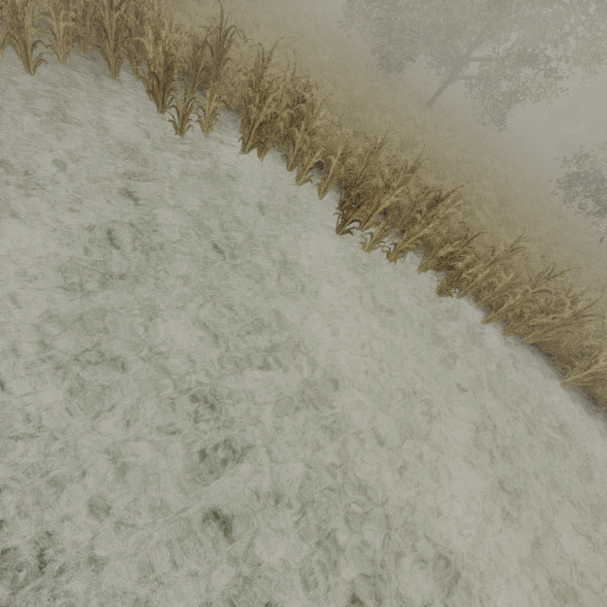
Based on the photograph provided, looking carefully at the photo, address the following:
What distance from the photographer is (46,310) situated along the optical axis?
378cm

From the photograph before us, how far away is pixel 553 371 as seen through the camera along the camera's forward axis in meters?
8.14

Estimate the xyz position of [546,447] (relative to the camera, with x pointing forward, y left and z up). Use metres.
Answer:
(6.52, -5.22, -3.08)

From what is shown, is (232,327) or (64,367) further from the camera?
(232,327)

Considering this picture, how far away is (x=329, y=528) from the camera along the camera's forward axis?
3883 millimetres

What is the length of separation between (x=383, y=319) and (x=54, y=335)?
5.63 metres

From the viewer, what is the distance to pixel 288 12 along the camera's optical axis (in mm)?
19062

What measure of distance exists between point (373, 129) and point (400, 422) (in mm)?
11709

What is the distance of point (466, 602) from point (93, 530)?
4784 millimetres

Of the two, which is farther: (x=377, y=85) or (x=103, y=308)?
(x=377, y=85)

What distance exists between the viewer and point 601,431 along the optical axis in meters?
7.54

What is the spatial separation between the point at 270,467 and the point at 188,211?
15.4 feet

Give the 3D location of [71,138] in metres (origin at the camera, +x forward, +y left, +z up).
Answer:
(5.53, 4.23, 3.00)

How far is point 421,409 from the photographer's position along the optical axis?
5.70m

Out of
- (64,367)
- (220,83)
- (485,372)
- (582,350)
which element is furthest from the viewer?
(220,83)

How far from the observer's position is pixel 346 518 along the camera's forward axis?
404cm

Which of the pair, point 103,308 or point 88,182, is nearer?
point 103,308

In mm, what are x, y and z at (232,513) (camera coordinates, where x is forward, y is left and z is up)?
(3502, 815, -2424)

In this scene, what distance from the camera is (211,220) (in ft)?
19.8

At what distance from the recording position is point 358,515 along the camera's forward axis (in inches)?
163

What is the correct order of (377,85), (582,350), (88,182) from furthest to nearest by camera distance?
(377,85) → (582,350) → (88,182)

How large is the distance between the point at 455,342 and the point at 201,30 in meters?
12.2
